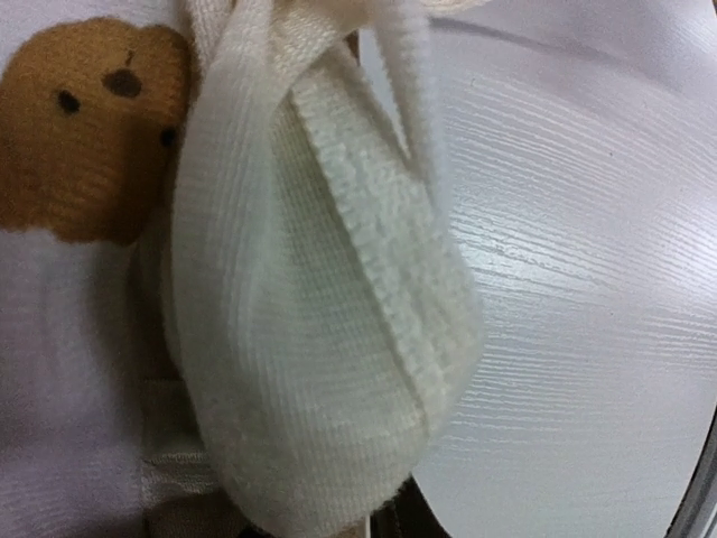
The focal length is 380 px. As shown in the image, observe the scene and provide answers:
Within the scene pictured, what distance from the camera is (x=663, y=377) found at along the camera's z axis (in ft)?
0.496

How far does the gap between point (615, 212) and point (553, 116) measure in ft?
0.179

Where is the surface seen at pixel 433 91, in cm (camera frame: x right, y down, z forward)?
(3.6, -7.2, 14.8)

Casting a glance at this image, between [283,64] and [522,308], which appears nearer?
[283,64]

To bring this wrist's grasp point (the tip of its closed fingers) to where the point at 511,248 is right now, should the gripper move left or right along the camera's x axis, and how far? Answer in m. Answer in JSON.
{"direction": "right", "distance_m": 0.068}

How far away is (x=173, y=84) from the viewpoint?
0.258ft

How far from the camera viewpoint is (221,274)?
6.3cm

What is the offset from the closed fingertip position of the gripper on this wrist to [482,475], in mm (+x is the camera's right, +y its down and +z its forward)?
(61, 44, 54)

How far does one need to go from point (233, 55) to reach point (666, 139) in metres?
0.219

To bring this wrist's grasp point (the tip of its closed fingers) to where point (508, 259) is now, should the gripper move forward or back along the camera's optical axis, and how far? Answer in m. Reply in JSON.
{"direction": "forward", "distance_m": 0.056}

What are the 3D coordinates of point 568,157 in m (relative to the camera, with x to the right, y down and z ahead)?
(0.101, -0.048, 0.150)

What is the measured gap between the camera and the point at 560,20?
0.152 meters

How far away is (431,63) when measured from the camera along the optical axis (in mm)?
149

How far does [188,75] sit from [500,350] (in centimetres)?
14.8

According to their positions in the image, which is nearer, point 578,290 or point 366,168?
point 366,168

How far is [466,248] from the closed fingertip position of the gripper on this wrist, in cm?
9.4

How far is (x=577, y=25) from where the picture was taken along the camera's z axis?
15.3 cm

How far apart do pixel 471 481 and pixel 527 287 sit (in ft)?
0.297

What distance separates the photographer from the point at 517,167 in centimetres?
14.9

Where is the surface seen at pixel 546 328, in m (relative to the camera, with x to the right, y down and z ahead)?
(0.086, 0.029, 0.149)

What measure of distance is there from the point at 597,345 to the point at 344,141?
6.01 inches

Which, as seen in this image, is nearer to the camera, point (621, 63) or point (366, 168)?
point (366, 168)

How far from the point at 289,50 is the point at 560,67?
149 mm

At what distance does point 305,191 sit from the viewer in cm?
7.3

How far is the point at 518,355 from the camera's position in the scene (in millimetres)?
148
